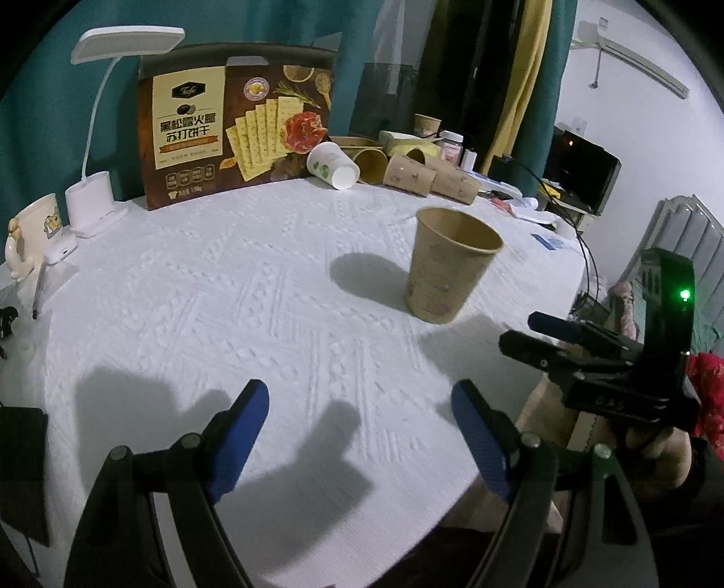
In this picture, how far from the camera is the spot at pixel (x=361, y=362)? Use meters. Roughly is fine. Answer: 0.20
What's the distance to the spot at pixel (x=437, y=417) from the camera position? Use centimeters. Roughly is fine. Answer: 18
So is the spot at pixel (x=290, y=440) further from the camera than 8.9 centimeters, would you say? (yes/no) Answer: Yes
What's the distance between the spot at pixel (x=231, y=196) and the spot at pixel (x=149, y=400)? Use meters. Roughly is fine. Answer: 0.35
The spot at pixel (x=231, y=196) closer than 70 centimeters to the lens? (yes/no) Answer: Yes
